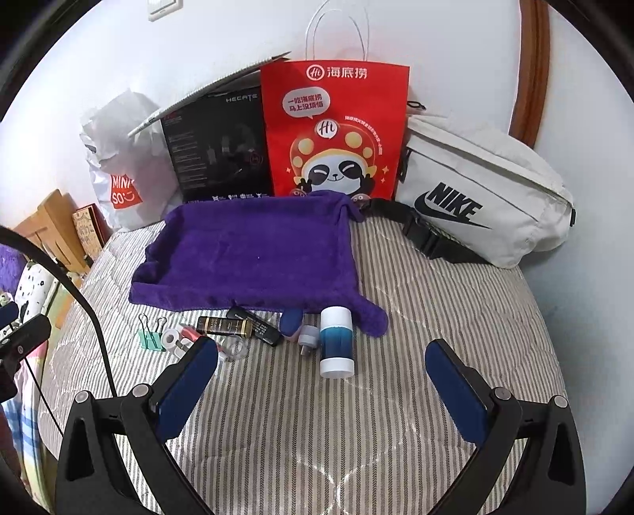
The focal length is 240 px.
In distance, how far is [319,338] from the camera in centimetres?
26.4

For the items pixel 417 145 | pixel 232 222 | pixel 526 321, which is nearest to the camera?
pixel 526 321

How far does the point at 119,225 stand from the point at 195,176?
23.7 centimetres

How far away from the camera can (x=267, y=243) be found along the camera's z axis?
0.39 m

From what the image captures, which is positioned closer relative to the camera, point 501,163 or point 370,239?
point 501,163

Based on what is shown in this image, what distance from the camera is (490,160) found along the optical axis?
0.879 feet

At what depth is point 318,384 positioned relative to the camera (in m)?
0.24

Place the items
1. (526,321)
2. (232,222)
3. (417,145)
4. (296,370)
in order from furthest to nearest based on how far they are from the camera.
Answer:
1. (232,222)
2. (417,145)
3. (526,321)
4. (296,370)

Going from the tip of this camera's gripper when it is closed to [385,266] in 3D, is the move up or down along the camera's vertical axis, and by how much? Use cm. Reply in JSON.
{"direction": "up", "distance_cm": 4.2}

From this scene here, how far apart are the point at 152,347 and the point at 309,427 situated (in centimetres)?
23.0

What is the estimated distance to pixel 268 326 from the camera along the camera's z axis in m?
0.28

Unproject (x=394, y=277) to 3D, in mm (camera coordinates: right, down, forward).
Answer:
(105, 12, 341)

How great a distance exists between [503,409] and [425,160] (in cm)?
39.4

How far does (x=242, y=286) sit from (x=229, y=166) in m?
0.24

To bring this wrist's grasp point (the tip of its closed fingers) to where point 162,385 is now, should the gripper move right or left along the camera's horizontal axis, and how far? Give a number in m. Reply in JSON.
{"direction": "left", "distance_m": 0.058}

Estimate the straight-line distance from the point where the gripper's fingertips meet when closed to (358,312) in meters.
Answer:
0.16

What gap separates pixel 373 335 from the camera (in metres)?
0.28

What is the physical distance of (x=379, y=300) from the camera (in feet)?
1.04

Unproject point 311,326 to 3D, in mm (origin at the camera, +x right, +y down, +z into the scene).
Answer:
(-12, 65, 271)

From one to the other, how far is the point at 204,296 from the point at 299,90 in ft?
1.08

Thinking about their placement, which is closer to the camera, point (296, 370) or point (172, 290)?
point (296, 370)

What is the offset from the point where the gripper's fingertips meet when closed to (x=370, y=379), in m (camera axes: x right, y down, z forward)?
(0.052, 0.084, 0.116)

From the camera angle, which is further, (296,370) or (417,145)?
(417,145)

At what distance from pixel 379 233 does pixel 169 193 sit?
44.2cm

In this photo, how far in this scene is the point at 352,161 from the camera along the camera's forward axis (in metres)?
0.38

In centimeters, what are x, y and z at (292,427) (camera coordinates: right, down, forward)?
(-3.1, 16.1, 21.0)

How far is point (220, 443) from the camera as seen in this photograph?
193 millimetres
